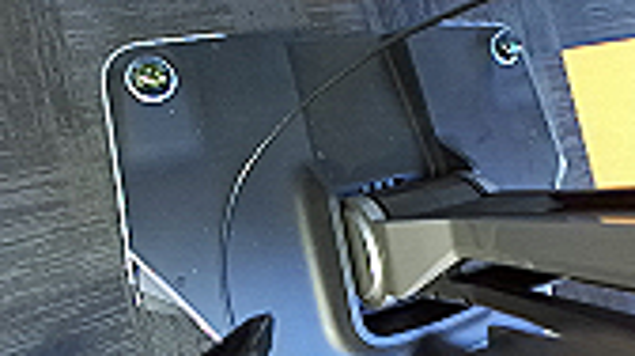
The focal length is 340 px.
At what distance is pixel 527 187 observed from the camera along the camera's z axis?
1.700ft

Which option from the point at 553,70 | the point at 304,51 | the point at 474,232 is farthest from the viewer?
the point at 553,70

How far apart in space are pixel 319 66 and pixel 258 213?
0.252m

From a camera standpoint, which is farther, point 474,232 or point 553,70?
point 553,70

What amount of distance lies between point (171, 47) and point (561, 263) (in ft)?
1.435

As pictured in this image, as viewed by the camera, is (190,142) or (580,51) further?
(580,51)

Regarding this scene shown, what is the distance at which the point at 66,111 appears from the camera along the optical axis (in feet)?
1.985

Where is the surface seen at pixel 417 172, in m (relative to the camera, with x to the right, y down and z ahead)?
(0.154, -0.022, 0.499)

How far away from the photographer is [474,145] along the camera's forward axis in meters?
0.506

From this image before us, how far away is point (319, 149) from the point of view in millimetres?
467

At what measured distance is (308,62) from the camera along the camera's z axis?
1.668 feet

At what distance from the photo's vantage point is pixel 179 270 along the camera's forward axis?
366mm

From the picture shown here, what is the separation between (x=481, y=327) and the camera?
0.442 metres

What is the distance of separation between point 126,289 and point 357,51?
58.0cm

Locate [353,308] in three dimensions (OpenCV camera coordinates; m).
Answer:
(0.045, 0.136, 0.380)

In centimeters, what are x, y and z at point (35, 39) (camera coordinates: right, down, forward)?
(-49.1, -26.2, 59.6)

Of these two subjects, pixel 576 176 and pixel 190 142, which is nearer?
pixel 190 142

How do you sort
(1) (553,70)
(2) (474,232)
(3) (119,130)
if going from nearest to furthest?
(2) (474,232), (3) (119,130), (1) (553,70)

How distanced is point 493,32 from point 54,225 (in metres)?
0.819

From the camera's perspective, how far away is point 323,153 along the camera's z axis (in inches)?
18.37

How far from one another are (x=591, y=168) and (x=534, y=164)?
2.252 ft

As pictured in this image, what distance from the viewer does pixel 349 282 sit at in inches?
14.94

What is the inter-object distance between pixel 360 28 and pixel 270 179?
0.559 meters
